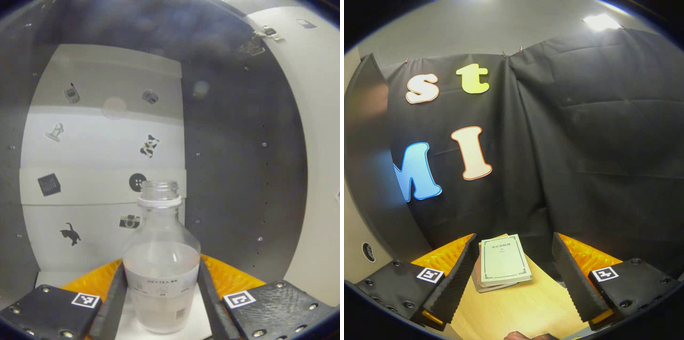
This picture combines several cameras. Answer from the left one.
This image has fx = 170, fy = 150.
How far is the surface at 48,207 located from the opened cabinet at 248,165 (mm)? Just about 359 millimeters.
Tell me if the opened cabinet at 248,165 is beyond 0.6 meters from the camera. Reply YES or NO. NO
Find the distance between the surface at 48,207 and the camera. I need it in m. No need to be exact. Looks like 0.25 meters.
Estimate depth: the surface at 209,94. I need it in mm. 324 millimeters from the camera.
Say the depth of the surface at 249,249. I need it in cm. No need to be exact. Depth: 23 centimeters.
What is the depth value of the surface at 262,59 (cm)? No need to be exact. Estimated at 19 centimeters.
